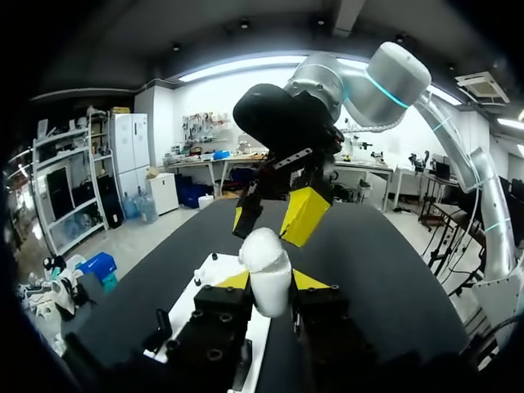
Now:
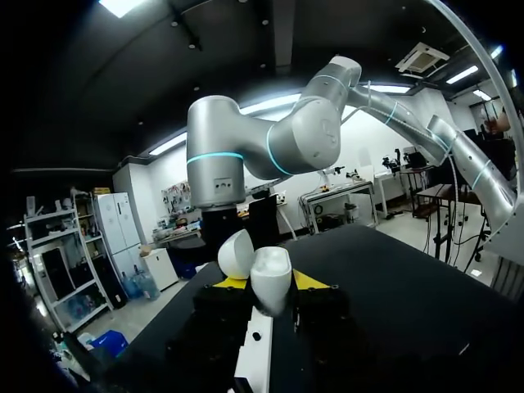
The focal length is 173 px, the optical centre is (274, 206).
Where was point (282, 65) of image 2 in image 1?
[341, 28]
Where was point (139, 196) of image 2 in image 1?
[159, 119]
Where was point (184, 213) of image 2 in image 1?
[201, 142]
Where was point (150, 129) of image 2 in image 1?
[185, 56]
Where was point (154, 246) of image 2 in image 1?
[162, 170]
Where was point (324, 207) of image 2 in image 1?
[340, 175]
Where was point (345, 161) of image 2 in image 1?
[374, 140]
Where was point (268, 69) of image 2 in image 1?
[325, 26]
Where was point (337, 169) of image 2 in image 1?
[365, 145]
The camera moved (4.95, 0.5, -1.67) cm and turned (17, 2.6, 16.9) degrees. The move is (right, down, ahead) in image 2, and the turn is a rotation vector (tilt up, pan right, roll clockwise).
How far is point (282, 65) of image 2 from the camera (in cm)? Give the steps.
Match in image 1: (341, 28)
Lens distortion: too large to triangulate
Depth ~ 216.4 cm
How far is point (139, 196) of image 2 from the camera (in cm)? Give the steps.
Match in image 1: (159, 119)
Lens distortion: too large to triangulate
Depth ~ 285.2 cm
